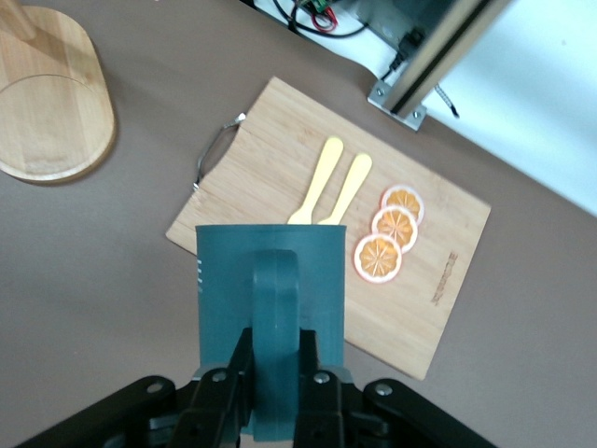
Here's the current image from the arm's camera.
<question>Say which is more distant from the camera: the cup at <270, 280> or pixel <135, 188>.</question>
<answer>pixel <135, 188></answer>
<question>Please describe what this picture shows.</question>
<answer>A black robotic gripper holds a teal mug above a grey surface on which lies a wooden cutting board bearing two pale yellow utensils and three orange slices, with part of a round wooden object visible at the upper left.</answer>
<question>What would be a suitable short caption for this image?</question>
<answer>Gripper holding a teal mug over a cutting board</answer>
